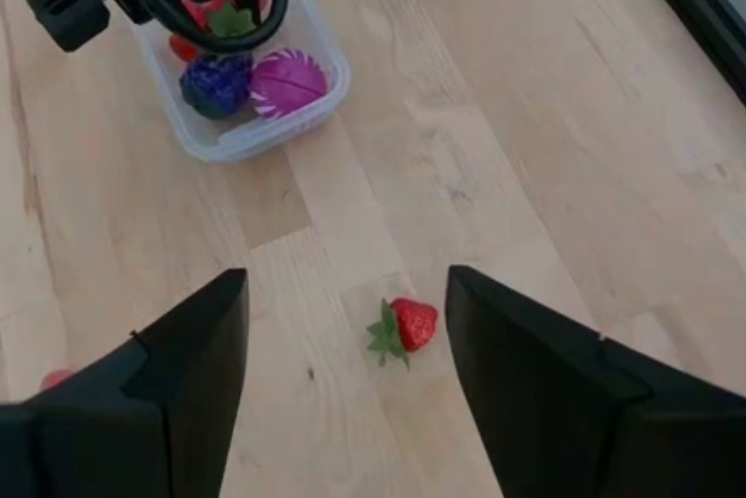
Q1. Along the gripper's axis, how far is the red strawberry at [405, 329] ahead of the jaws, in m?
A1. The forward offset of the red strawberry at [405, 329] from the gripper's fingertips along the gripper's pointing direction is 0.179m.

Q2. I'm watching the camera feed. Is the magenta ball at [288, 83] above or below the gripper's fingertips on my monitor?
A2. In the image, the magenta ball at [288, 83] is above the gripper's fingertips.

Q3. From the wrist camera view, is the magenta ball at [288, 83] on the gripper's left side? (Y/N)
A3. Y.

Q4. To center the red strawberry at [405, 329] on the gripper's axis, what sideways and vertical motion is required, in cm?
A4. To center the red strawberry at [405, 329] on the tool axis, the gripper moves 5.5cm right and 13.0cm down.

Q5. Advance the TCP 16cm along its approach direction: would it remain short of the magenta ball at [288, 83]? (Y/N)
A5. Y.

